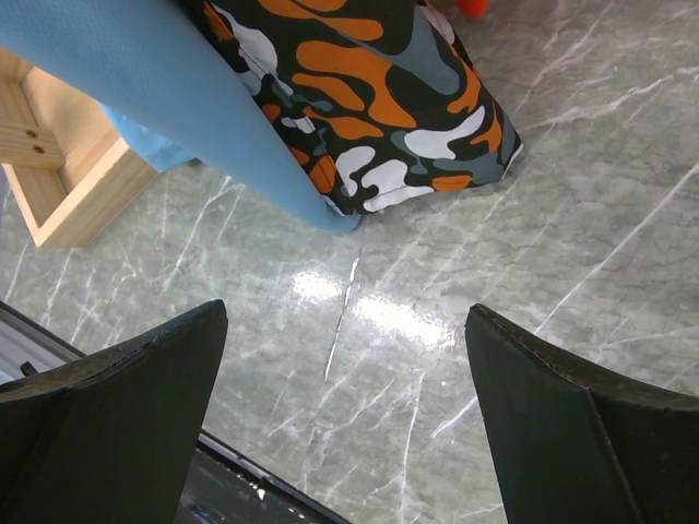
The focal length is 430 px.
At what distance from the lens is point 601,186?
10.50 inches

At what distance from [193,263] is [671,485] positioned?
0.412 metres

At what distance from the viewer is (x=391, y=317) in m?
0.331

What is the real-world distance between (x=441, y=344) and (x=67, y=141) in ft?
1.533

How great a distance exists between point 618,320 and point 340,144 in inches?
7.99

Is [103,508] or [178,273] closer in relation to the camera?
[103,508]

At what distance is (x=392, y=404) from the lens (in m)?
0.334

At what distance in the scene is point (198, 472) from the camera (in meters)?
0.422

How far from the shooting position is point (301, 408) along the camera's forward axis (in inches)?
14.56

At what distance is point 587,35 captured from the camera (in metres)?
0.266

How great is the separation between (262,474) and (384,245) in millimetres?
244

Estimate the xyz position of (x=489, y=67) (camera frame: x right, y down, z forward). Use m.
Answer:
(0.090, -0.132, 0.291)

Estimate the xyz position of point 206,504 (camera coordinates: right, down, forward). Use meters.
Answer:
(-0.149, 0.241, 0.417)

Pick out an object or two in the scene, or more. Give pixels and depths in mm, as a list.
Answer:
- table (568, 197): 275 mm

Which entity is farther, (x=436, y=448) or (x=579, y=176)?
(x=436, y=448)

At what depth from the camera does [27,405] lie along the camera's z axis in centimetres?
6.3

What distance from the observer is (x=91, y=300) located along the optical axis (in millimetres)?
484

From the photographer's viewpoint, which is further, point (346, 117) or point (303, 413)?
point (303, 413)
